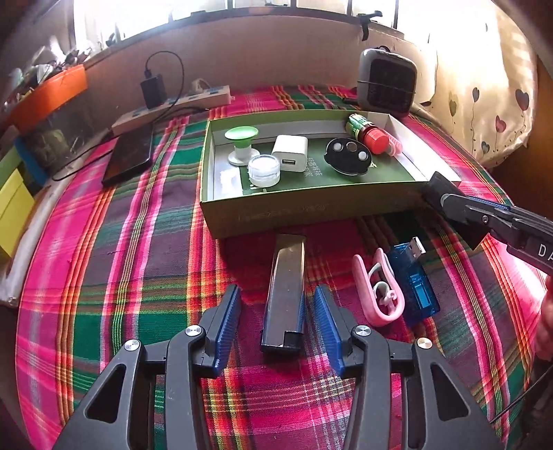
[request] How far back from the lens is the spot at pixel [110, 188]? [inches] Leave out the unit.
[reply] 7.9
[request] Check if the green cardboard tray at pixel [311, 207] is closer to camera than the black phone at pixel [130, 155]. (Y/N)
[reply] Y
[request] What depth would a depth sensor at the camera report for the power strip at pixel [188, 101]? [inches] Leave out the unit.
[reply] 12.4
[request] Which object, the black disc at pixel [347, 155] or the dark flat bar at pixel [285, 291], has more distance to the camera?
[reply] black disc
